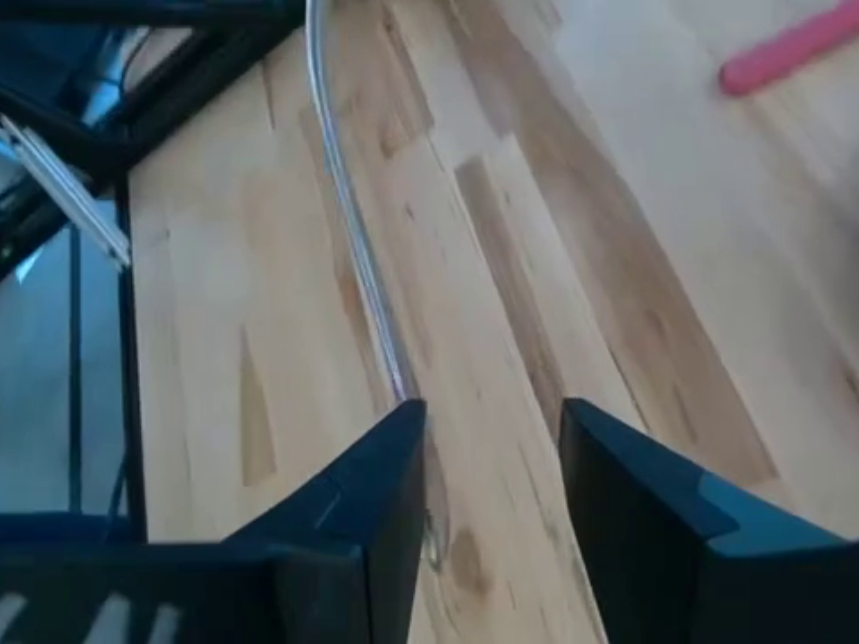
1. Suppose the pink handle @ (x=763, y=63) stays put and the gripper edges left from the camera's view. Does the gap between them shrink?
no
2. To get the pink handle @ (x=763, y=63) out of the picture by the longest sideways route, do I slide it right or left?
left
